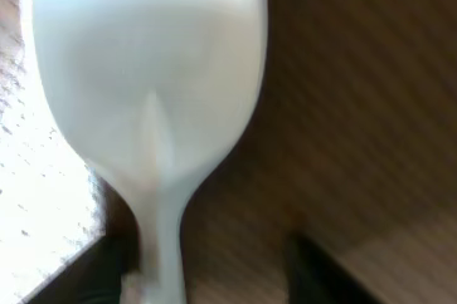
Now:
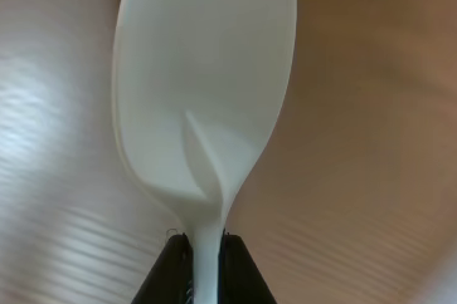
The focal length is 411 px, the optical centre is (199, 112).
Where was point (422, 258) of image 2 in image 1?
out of view
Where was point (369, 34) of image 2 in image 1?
out of view
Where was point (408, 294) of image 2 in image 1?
out of view
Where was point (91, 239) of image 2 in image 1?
out of view
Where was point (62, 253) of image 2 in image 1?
out of view
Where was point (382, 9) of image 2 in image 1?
out of view
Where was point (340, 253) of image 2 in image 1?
out of view
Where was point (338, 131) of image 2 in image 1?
out of view
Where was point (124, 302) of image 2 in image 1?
on the gripper
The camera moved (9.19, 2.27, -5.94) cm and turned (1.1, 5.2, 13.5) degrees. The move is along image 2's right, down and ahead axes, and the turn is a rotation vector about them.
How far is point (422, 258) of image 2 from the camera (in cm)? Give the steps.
Match in image 1: out of view, so can't triangulate
Estimated depth: about 22.0 cm
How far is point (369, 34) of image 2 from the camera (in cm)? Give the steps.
Match in image 1: out of view, so can't triangulate
Estimated depth: about 16.8 cm
